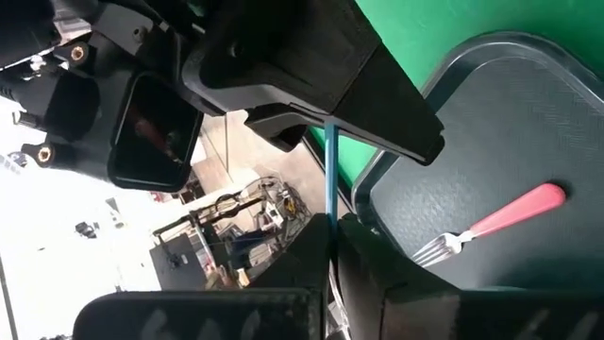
Question: What about the fork at column 544, row 198, within 0.18 m of the jaw tips?
Options: No | Yes
Answer: No

